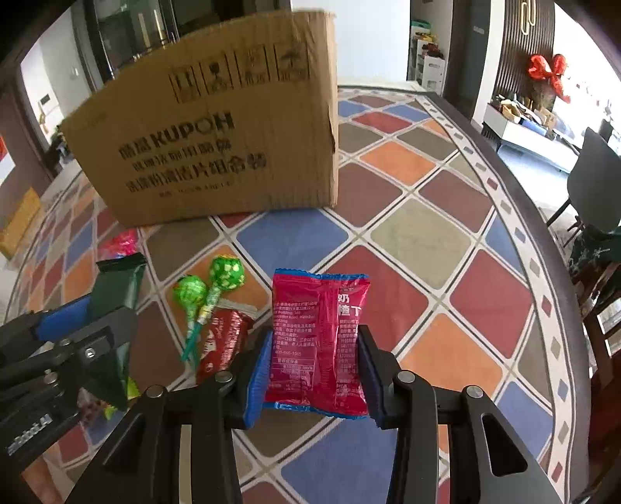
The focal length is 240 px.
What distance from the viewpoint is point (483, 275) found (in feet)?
0.490

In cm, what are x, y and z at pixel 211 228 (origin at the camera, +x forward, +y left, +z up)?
(19.2, 8.9, 3.3)

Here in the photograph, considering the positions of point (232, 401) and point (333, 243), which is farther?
point (333, 243)

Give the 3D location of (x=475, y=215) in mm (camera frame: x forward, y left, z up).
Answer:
(181, -149, 48)

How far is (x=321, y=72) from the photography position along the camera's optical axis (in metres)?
0.094

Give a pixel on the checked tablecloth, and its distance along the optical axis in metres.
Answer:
[419,240], 0.170 metres

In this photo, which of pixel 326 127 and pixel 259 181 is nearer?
pixel 326 127

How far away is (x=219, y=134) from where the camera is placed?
12.6cm

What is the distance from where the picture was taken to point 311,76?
0.314 ft

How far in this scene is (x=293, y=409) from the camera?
0.096 meters

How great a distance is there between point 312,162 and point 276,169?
0.025 metres

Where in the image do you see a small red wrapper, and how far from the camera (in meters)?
[225, 337], 0.122 meters

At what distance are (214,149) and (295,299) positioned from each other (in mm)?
112

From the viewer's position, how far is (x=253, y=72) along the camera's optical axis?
92 millimetres

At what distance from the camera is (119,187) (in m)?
0.152

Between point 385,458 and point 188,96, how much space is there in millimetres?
233

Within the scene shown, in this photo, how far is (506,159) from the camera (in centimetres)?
143.9

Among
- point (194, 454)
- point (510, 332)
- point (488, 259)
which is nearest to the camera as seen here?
point (194, 454)

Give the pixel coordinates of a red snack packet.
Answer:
(318, 310)

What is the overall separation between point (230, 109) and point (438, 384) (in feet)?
0.663
